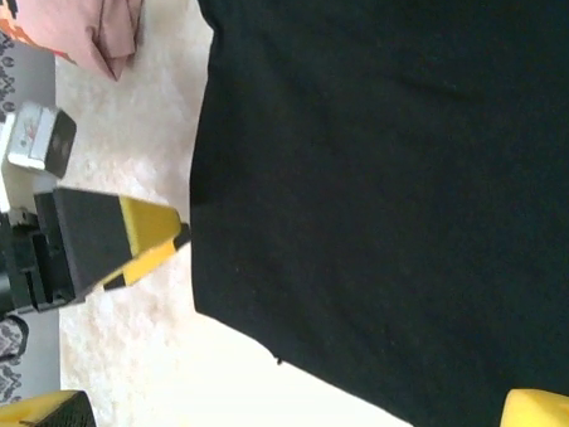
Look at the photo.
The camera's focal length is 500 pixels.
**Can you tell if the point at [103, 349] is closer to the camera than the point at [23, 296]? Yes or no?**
No.

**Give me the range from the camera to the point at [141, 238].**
11 inches.

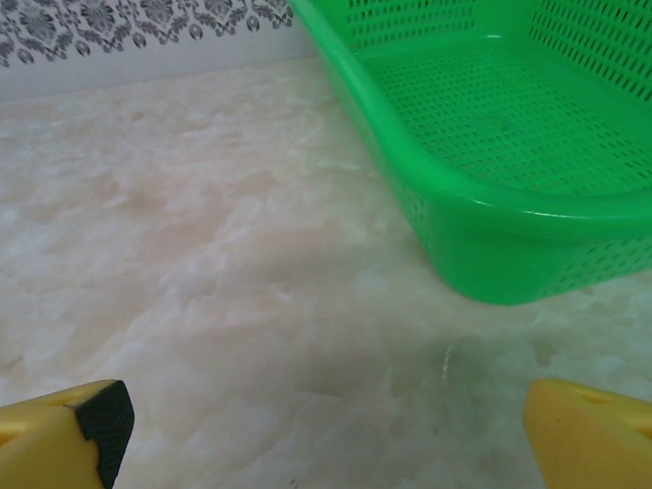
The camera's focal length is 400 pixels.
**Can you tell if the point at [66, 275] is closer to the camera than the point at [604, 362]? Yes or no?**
No.

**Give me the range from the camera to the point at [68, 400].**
3 inches.

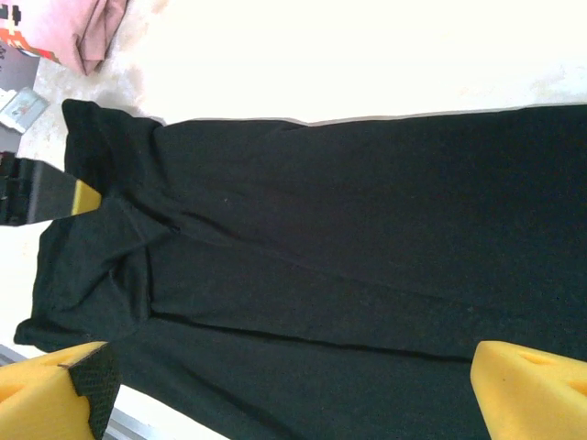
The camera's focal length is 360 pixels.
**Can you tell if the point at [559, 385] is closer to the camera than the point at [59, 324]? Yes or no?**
Yes.

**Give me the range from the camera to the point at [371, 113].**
11 inches.

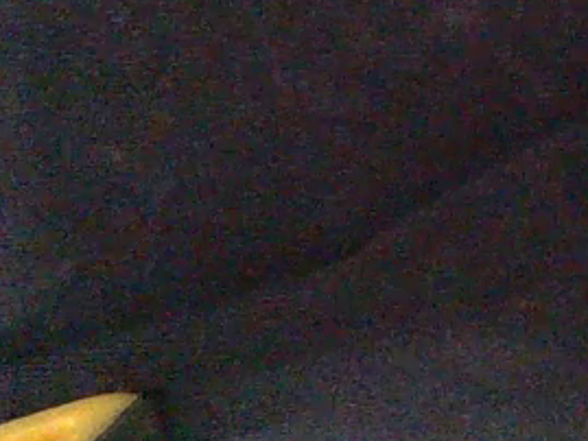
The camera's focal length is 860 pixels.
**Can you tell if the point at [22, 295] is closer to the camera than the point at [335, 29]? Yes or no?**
No.

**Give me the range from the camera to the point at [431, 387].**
4 inches.

